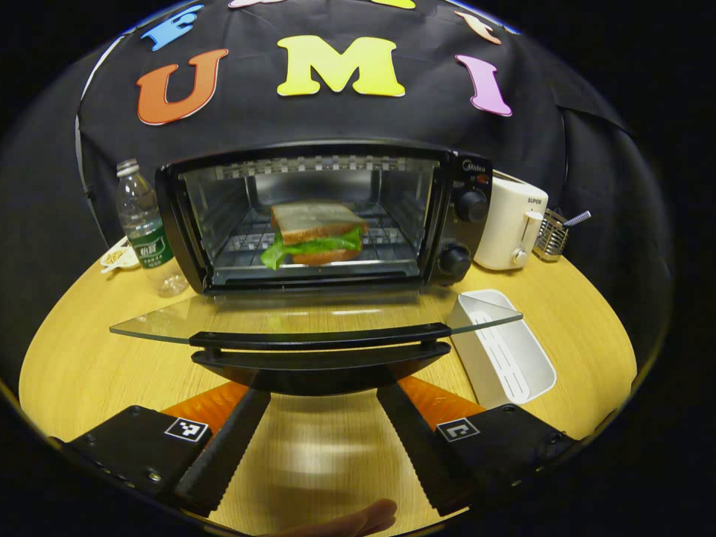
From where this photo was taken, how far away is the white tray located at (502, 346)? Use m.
0.19 meters
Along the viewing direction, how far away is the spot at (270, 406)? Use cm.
16 centimeters
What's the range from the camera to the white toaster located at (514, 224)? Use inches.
11 inches
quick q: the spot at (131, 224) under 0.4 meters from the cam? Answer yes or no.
Yes
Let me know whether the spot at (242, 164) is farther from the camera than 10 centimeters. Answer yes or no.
Yes
